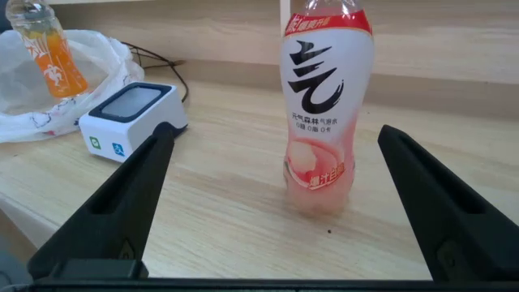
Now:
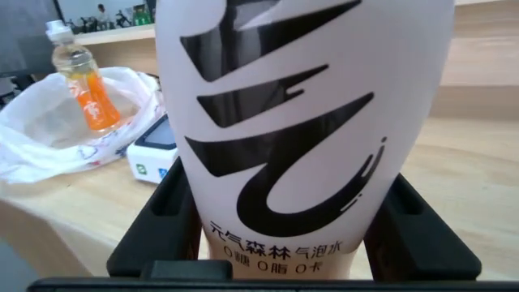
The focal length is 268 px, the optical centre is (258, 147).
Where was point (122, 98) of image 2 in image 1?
[92, 66]
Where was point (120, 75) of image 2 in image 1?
[89, 40]
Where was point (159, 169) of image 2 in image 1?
[113, 144]
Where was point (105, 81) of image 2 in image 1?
[71, 45]
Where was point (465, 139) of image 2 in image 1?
[451, 135]
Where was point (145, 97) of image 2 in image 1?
[115, 66]
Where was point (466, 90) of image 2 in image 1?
[458, 84]
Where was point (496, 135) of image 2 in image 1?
[484, 134]
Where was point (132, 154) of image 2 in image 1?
[85, 125]
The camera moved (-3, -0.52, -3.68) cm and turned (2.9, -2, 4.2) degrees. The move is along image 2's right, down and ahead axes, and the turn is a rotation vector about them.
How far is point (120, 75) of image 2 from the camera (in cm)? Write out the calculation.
Match in image 1: (89, 40)
Lens distortion: small
Without the rotation = (89, 40) rotated by (-2.9, 2, -4.2) degrees = (98, 69)
Parallax in x = 98 - 120 = -22 px
Pixels from centre = 98 - 258 = -160 px
Depth = (focal length * move right - pixels from centre * move ahead) / parallax = (268 * (-3) - (-160) * (-3.68)) / (-22) = (-804 - 588.8) / (-22) = -1392.8 / (-22) = 63.3 cm
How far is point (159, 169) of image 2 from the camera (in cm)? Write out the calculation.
Match in image 1: (113, 144)
Lens distortion: small
Without the rotation = (113, 144) rotated by (-2.9, 2, -4.2) degrees = (125, 168)
Parallax in x = 125 - 159 = -34 px
Pixels from centre = 125 - 258 = -133 px
Depth = (focal length * move right - pixels from centre * move ahead) / parallax = (268 * (-3) - (-133) * (-3.68)) / (-34) = (-804 - 489.44) / (-34) = -1293.44 / (-34) = 38.0 cm
